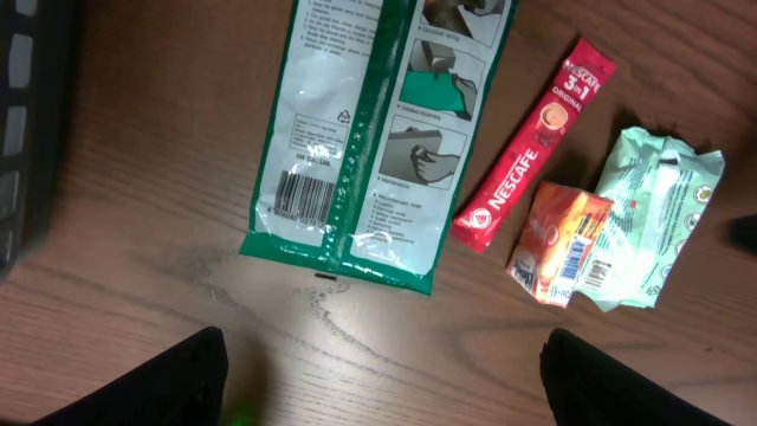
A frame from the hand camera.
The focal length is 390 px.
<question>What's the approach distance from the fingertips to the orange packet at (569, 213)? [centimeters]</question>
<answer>13.8</answer>
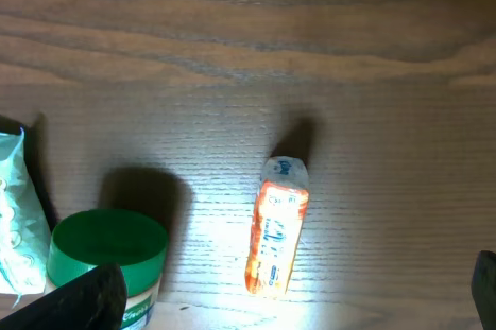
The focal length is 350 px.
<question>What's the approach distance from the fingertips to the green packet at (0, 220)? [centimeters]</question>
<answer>10.9</answer>
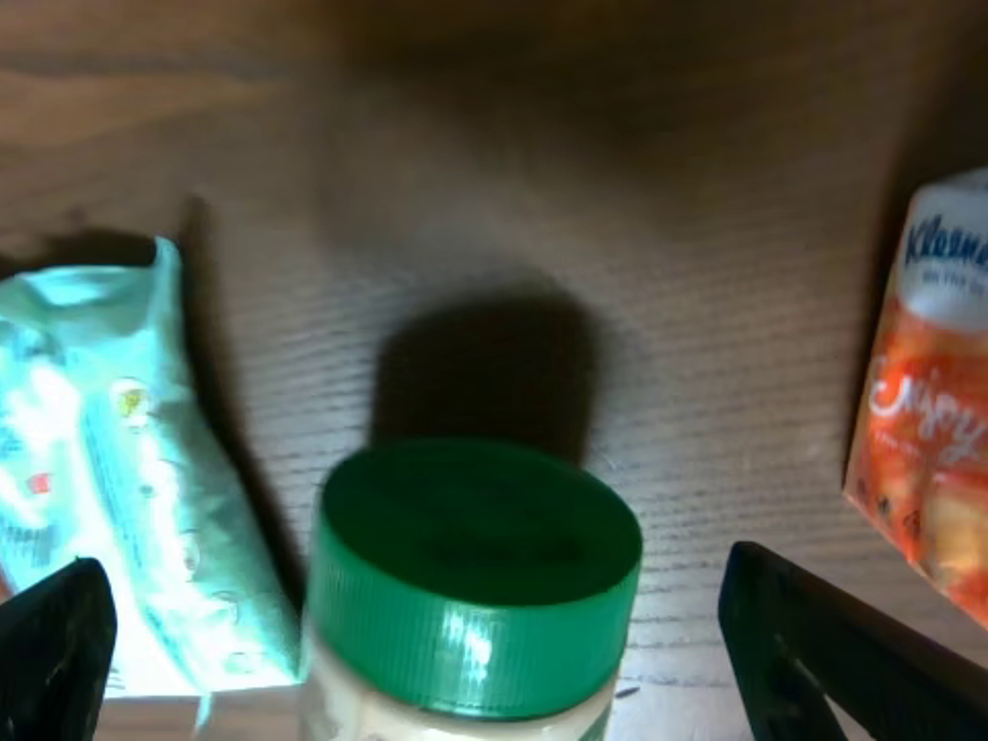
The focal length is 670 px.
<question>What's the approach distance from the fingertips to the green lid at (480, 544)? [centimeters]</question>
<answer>2.7</answer>
